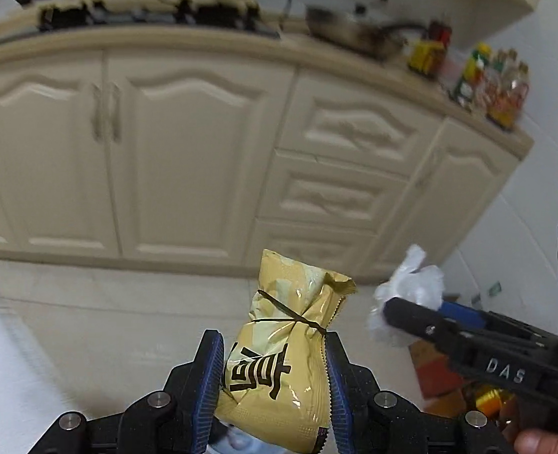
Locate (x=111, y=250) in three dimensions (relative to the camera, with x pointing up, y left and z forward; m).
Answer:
(-0.063, 0.522, 0.908)

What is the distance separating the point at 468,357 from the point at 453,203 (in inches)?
37.14

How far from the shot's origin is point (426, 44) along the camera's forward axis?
820mm

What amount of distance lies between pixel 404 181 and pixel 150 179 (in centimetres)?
68.9

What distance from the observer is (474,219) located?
102.1 centimetres

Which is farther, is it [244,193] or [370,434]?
[244,193]

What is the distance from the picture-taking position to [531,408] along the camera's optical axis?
0.127 meters

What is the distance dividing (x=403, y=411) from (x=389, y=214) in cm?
94.7

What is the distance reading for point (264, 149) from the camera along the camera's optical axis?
2.464ft

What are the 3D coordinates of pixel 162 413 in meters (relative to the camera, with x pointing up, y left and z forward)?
(-0.046, 0.030, 0.068)

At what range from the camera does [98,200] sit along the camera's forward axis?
0.771 m

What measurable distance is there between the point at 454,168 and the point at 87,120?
982 millimetres

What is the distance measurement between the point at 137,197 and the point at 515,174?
1196mm

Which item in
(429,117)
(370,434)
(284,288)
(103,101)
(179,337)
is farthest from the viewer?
(179,337)

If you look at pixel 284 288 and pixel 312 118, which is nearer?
pixel 284 288

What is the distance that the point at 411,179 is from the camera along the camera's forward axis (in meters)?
0.866

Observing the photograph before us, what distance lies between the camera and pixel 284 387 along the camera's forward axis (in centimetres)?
9.8

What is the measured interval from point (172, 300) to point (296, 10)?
41.51 inches

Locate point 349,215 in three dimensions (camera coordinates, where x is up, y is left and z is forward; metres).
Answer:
(0.037, -0.209, 0.938)

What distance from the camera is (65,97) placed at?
0.557 meters

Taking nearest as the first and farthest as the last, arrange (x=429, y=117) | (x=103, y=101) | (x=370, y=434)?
(x=370, y=434), (x=103, y=101), (x=429, y=117)

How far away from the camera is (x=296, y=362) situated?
4.08 inches

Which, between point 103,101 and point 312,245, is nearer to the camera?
point 103,101
